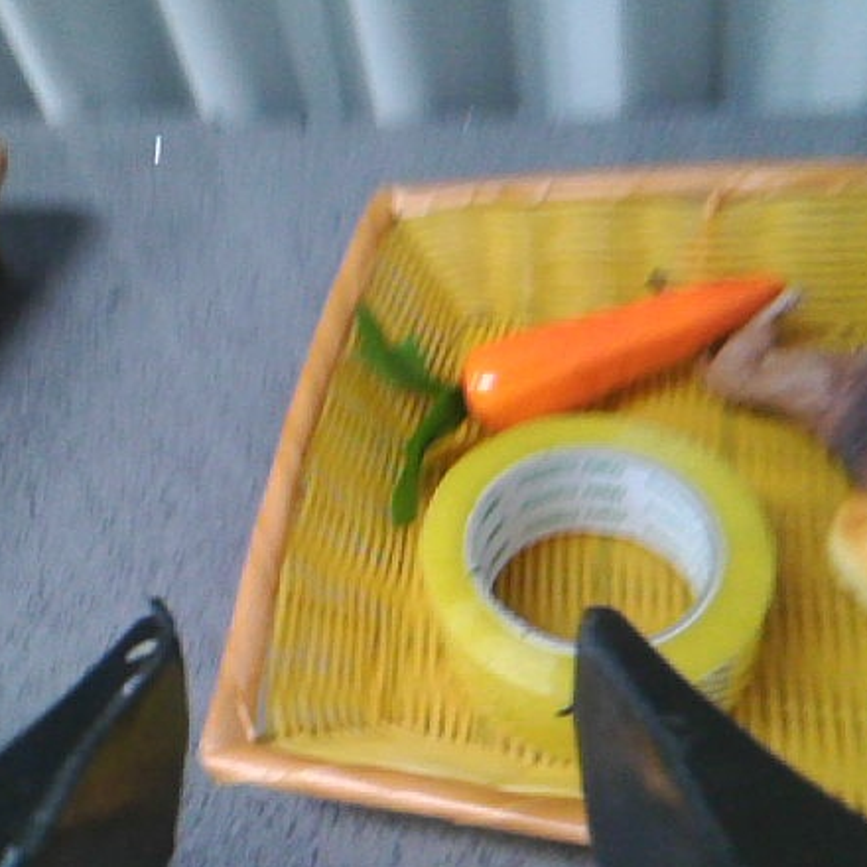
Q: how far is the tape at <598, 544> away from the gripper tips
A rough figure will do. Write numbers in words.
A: Two hundred seventy-one millimetres.
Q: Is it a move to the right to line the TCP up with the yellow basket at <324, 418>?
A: No.
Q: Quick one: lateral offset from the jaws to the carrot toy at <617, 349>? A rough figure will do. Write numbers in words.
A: One hundred four millimetres to the right.
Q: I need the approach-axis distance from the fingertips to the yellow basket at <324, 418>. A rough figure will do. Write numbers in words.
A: Two hundred fifty-one millimetres.
